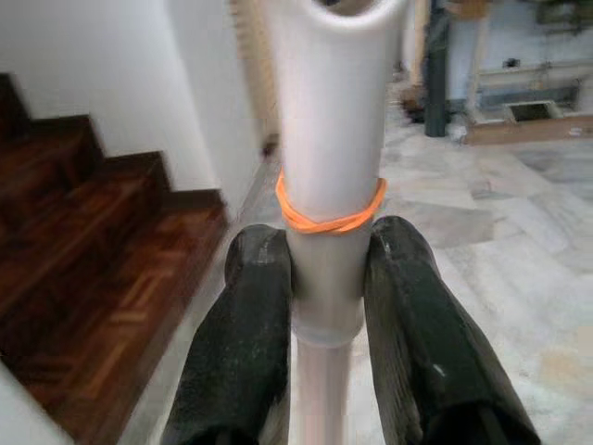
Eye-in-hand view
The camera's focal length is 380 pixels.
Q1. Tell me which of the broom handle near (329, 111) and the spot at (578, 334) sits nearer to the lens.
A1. broom handle near (329, 111)

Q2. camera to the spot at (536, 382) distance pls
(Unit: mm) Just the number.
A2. 830

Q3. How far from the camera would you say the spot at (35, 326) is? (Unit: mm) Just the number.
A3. 852

